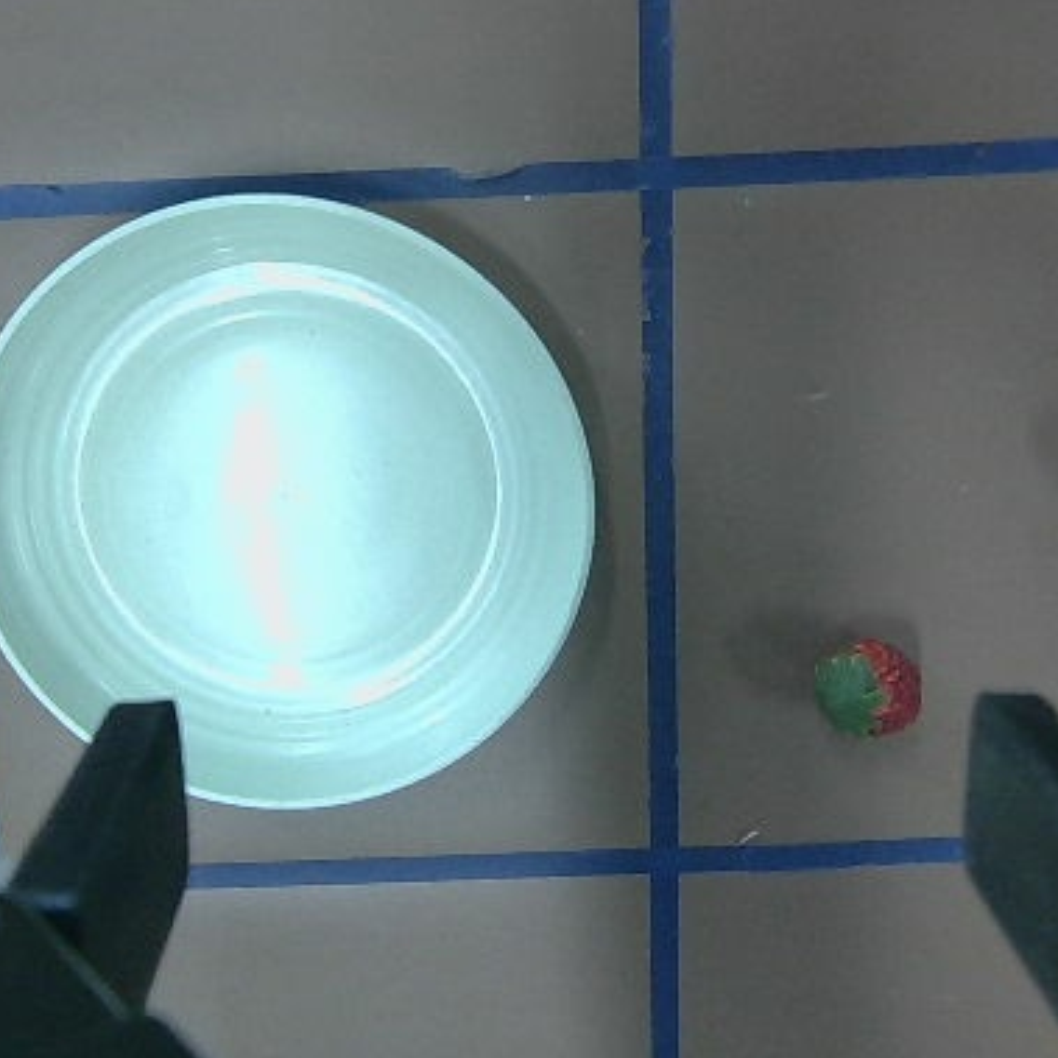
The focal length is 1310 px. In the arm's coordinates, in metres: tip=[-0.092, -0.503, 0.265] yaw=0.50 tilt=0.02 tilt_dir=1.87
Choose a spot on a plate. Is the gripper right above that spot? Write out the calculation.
Plate: at (274, 484)
Spot straight below the gripper: (533, 381)
Error right in the picture ≈ -0.084 m
Error up in the picture ≈ -0.035 m
Picture right, in the arm's axes = (cos(yaw), sin(yaw)) = (cos(0.50), sin(0.50)) = (0.878, 0.479)
Picture up, in the arm's axes = (-sin(yaw), cos(yaw)) = (-0.479, 0.878)
Move = error right × picture right + error up × picture up = -0.084 × (0.878, 0.479) + (-0.035) × (-0.479, 0.878) = (-0.057, -0.071) m
Goal = tip + move = (-0.092, -0.503) + (-0.057, -0.071) = (-0.149, -0.574) m
Length of the move = √((-0.057)² + (-0.071)²) = 0.091 m
Lined up (within 0.02 m)? 0.091 ≥ 0.02, so no
